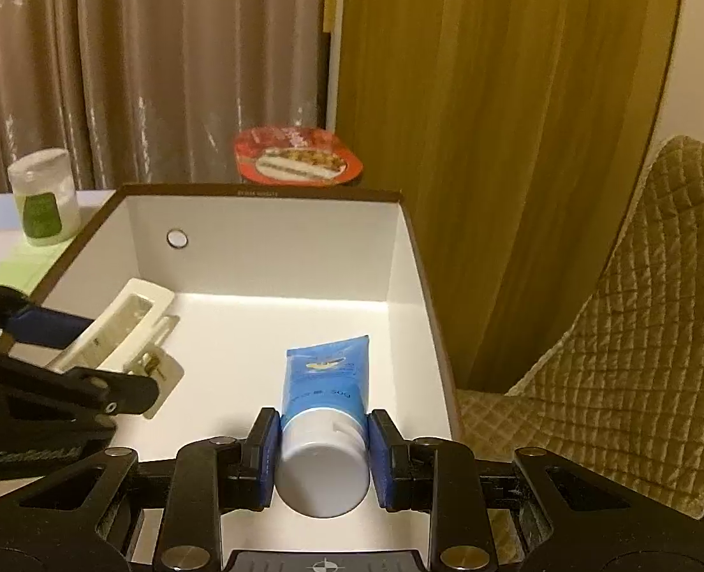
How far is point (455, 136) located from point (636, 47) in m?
0.328

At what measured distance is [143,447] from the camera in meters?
0.298

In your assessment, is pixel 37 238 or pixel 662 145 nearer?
pixel 37 238

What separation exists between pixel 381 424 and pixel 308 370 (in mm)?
40

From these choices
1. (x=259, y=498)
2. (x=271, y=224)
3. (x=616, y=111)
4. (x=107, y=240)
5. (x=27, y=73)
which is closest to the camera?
(x=259, y=498)

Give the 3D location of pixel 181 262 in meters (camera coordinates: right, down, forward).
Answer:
(-0.157, -0.023, 0.421)

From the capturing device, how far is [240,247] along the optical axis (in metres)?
0.414

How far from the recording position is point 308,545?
0.257 metres

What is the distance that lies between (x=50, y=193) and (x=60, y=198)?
1.7cm

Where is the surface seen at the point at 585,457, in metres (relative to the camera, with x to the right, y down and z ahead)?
(0.360, 0.255, 0.631)

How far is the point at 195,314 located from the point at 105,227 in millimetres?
119

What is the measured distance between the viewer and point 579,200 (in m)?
0.706

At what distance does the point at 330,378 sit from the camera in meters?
0.148

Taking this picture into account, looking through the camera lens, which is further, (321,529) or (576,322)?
(576,322)

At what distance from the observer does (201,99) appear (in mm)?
1390

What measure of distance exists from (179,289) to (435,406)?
296 millimetres

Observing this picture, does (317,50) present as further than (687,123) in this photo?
Yes

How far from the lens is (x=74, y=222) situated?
0.521 metres

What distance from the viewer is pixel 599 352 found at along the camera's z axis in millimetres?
653

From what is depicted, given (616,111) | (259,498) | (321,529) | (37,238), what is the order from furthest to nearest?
1. (616,111)
2. (37,238)
3. (321,529)
4. (259,498)

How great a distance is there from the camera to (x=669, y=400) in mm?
476

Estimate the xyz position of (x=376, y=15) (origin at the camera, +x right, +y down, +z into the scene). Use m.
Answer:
(0.036, -0.346, 0.542)

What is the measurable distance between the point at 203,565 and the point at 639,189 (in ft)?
2.729
